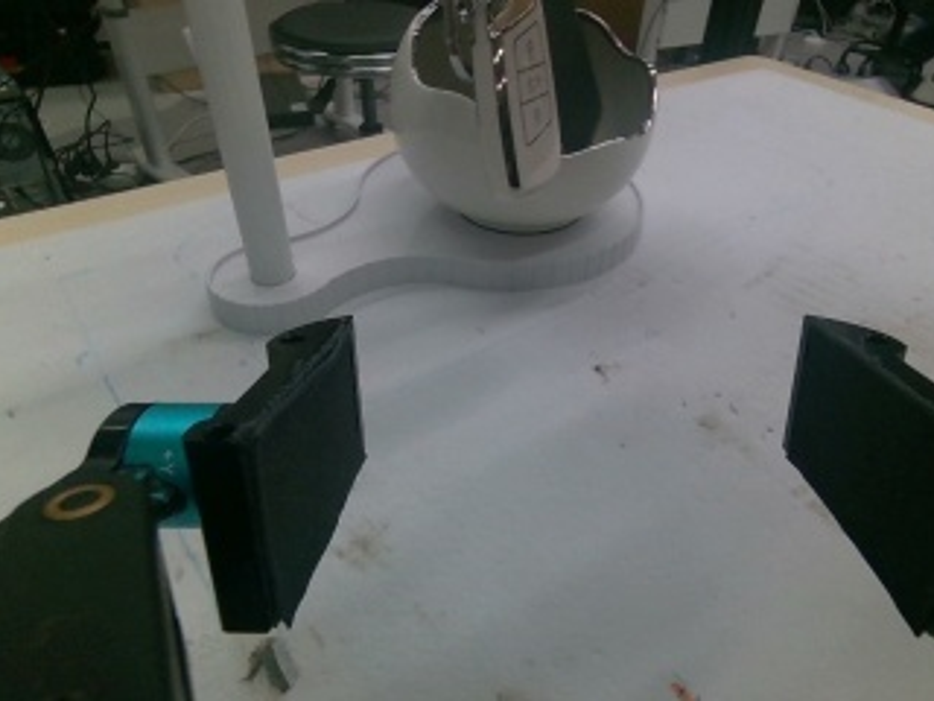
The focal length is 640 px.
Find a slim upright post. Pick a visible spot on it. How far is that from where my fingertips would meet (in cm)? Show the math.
Where the fingertips would meet: pixel (574, 392), depth: about 11.4 cm
Slim upright post: pixel (237, 132), depth: about 24.7 cm
Ahead = object depth - fingertip depth = 24.7 - 11.4 = 13.3 cm
Right of the fingertips: about -12.0 cm
Down from the fingertips: about -9.3 cm
Distance = sqrt(ahead^2 + right^2 + down^2) = sqrt(13.3^2 + (-12.0)^2 + (-9.3)^2) = 20.2 cm
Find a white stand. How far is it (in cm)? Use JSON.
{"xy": [427, 264], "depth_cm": 31.8}
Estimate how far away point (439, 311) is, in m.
0.30
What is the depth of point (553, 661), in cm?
18.1
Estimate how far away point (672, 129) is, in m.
0.51
